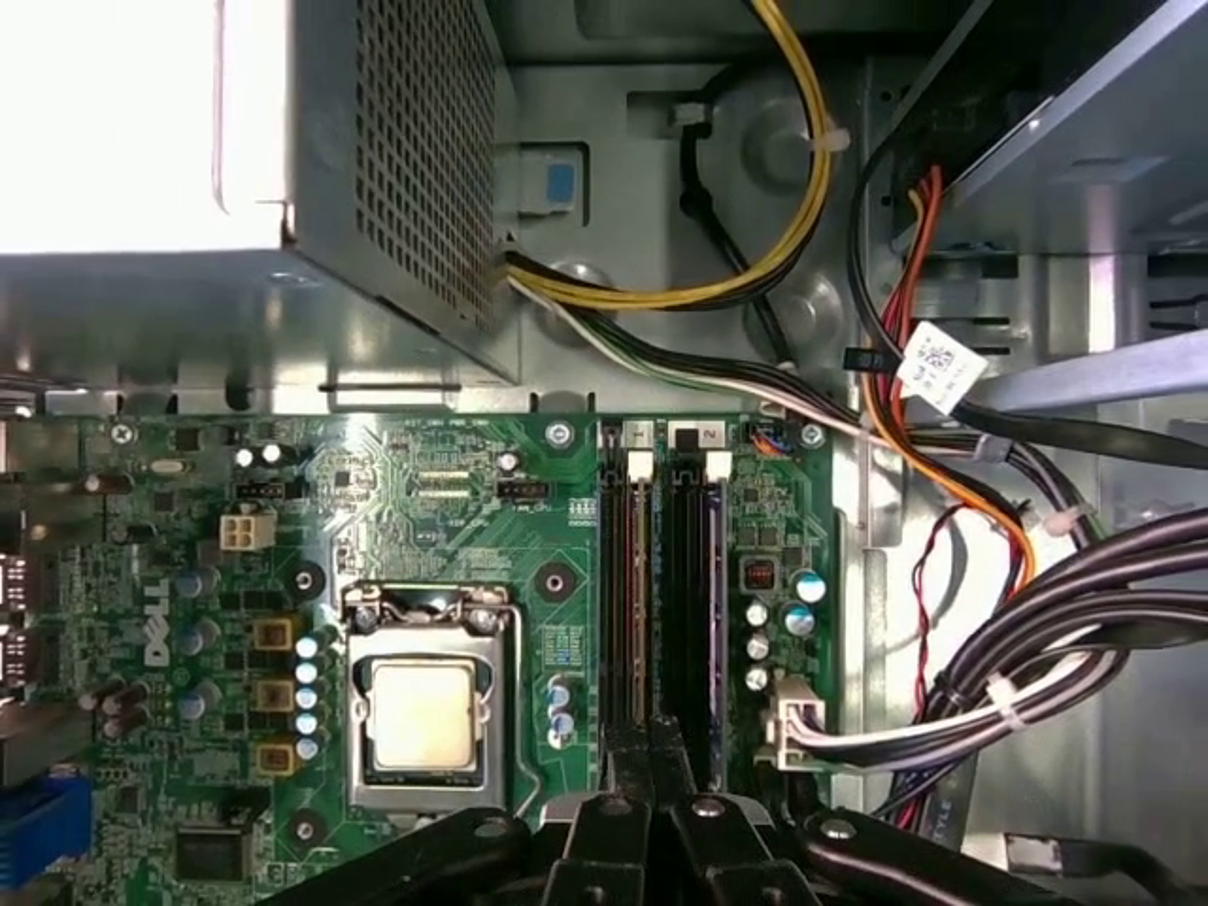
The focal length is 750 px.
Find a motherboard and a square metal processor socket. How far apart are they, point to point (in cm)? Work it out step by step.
Motherboard: at (329, 633), depth ≈ 21.9 cm
Square metal processor socket: at (421, 727), depth ≈ 21.4 cm
Difference across the image ≈ 3.8 cm
Depth difference = 21.9 − 21.4 = 0.5 cm
Distance = √(difference across the image² + depth difference²) = √(3.8² + 0.5²) = 3.8 cm
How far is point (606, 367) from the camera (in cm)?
22.6
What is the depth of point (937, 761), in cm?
15.4
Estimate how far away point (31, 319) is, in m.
0.12
